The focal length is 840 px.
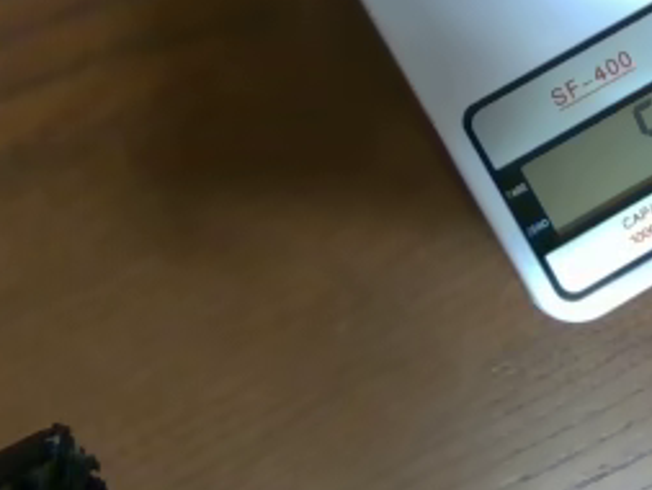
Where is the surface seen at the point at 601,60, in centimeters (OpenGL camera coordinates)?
(6.8, 4.5, -19.6)

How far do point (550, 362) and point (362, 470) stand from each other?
0.188ft

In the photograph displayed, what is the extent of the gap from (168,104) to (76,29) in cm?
3.4

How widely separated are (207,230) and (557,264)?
9.5cm

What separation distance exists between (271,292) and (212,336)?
20 mm

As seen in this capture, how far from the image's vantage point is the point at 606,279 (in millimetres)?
201

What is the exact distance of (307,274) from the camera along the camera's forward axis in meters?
0.231

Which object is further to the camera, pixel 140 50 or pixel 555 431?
pixel 140 50

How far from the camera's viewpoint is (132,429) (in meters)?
0.239

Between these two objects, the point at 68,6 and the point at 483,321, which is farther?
the point at 68,6

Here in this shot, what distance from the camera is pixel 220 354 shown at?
0.772 ft

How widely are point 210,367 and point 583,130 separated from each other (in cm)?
11.7

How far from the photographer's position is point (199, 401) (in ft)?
0.775

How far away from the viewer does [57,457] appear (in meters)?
0.101

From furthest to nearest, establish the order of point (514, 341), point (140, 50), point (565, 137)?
point (140, 50) → point (514, 341) → point (565, 137)

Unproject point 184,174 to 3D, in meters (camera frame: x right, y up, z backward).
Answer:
(-0.037, 0.020, -0.238)

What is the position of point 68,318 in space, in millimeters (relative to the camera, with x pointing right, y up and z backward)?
(-67, -19, -244)

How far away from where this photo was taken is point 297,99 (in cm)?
23.3

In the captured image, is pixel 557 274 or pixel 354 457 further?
pixel 354 457

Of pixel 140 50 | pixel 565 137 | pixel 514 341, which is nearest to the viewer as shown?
pixel 565 137

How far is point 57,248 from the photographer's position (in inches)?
9.63

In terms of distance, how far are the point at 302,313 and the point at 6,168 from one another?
0.090 meters

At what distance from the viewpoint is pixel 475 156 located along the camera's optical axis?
203 millimetres
